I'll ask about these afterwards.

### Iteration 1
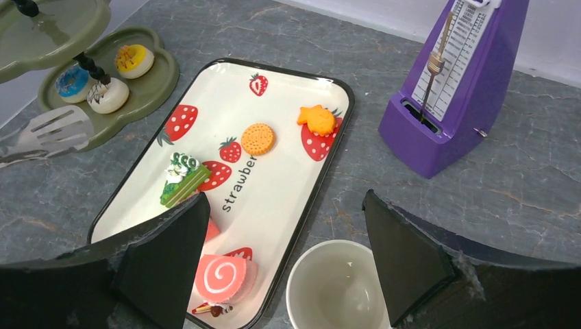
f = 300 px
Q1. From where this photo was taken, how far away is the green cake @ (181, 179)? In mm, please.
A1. approx. 375 mm

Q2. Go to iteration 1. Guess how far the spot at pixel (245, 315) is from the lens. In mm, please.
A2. approx. 306 mm

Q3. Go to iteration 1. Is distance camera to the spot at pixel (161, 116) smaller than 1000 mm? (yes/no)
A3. yes


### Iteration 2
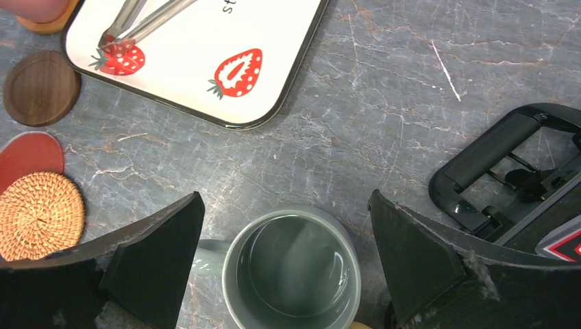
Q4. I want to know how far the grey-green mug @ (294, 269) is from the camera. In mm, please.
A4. approx. 267 mm

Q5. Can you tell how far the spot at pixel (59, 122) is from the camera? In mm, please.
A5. approx. 326 mm

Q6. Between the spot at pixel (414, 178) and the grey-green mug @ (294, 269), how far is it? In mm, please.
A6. approx. 139 mm

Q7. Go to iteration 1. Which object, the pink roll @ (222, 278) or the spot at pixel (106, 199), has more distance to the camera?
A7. the spot at pixel (106, 199)

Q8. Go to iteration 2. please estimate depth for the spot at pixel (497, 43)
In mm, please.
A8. approx. 290 mm


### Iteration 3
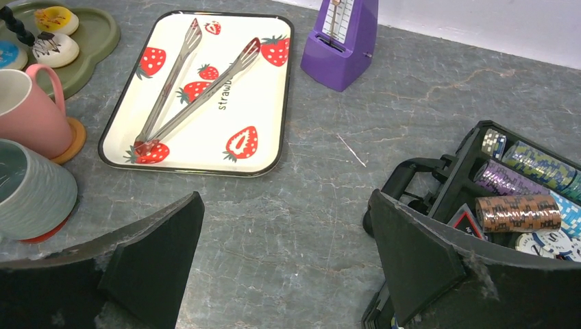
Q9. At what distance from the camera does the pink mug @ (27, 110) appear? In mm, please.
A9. approx. 350 mm

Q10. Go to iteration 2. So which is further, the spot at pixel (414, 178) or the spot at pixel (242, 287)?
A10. the spot at pixel (414, 178)

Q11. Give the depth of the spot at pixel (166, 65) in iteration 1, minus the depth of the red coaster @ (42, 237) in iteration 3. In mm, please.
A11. 159 mm

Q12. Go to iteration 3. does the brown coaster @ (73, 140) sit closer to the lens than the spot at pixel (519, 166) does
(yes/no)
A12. no

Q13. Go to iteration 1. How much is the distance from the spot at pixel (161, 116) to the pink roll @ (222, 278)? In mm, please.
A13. approx. 301 mm

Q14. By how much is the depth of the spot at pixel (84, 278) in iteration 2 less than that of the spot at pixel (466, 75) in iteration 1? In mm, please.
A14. 187 mm

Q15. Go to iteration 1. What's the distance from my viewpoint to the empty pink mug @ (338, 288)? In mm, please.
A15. approx. 294 mm

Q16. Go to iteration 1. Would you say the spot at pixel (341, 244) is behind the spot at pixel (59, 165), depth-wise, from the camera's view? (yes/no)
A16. no

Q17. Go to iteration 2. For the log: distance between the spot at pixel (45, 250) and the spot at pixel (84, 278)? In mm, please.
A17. approx. 311 mm

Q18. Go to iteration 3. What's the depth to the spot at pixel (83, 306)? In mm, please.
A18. approx. 63 mm

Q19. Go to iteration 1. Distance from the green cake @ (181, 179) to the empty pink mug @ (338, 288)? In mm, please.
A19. approx. 228 mm

